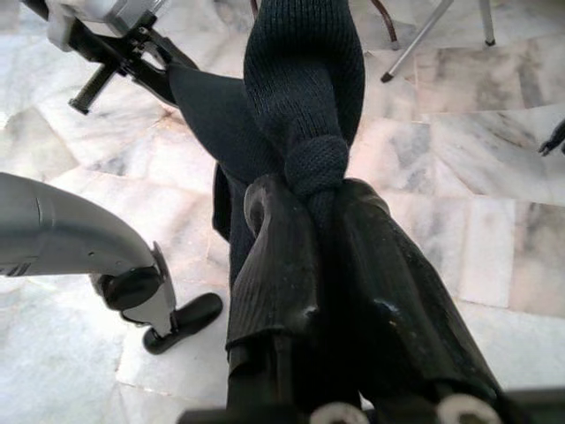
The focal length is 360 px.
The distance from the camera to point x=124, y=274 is 43 cm.
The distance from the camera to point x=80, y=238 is 35 cm.
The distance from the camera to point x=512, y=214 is 92 cm.
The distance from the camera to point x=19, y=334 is 80 cm.
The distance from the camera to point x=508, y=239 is 89 cm.
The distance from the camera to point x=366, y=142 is 103 cm.
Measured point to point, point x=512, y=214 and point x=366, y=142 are 42 cm apart.
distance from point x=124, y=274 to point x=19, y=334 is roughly 58 cm
